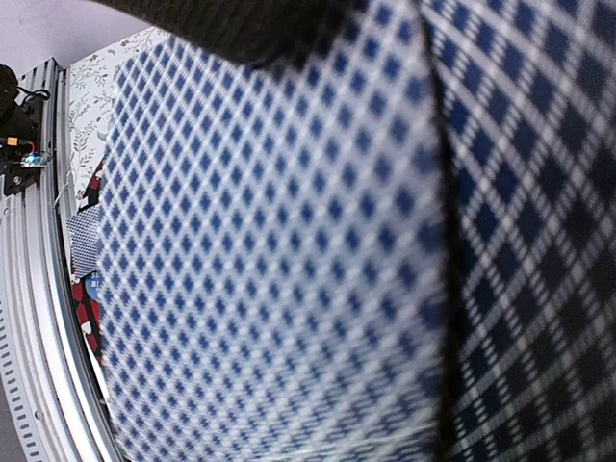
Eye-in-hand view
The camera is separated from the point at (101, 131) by 14.8 inches.
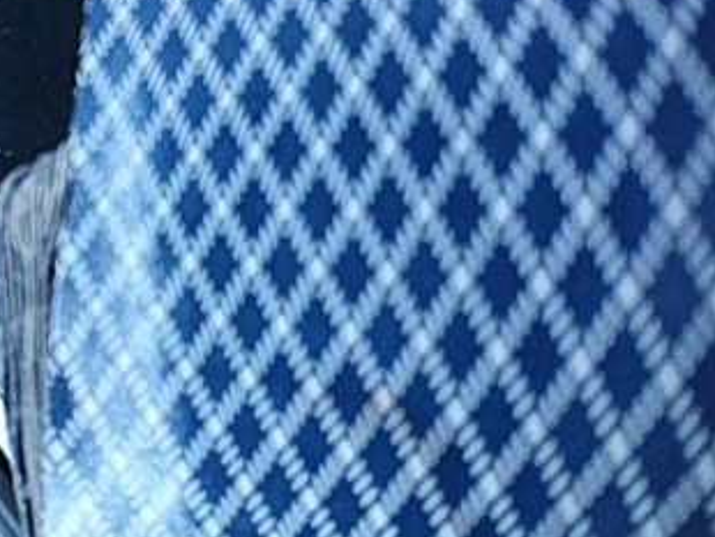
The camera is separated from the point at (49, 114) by 5.2 inches.
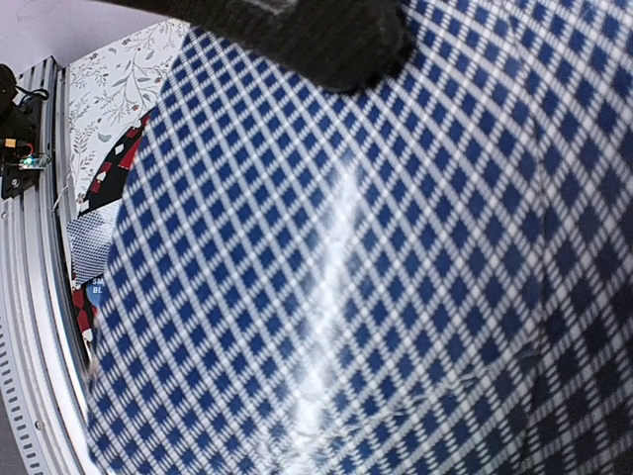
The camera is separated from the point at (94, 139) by 14.6 inches.
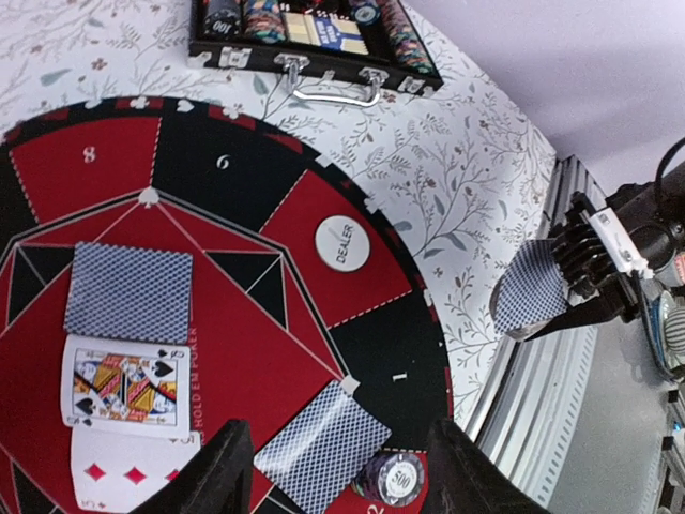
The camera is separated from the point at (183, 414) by 7.8 inches.
